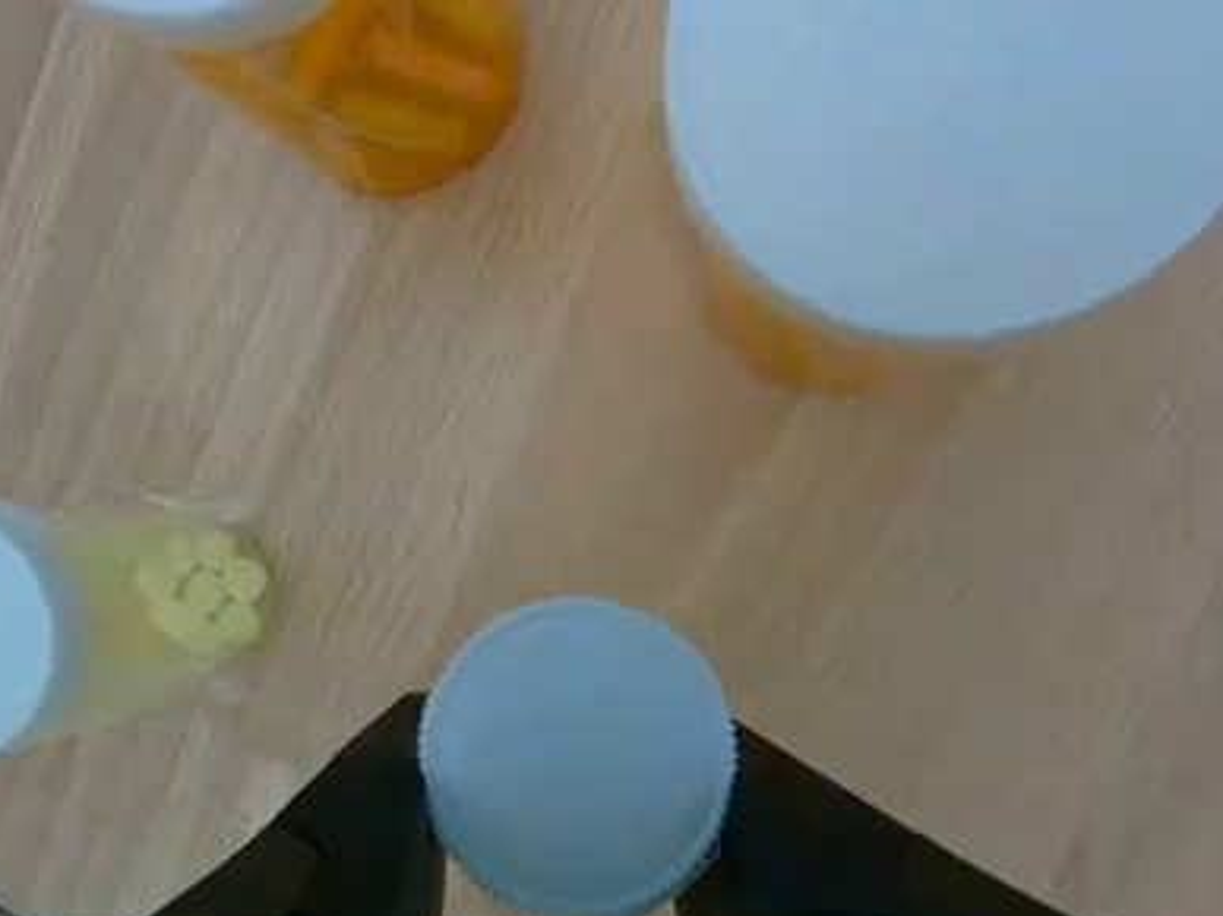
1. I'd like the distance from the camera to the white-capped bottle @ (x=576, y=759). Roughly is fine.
Roughly 8 cm
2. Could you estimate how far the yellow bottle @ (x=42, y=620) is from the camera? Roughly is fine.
Roughly 10 cm
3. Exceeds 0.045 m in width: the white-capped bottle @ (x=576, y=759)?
No
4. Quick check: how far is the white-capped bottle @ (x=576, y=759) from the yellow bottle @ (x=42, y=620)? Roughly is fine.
Roughly 5 cm
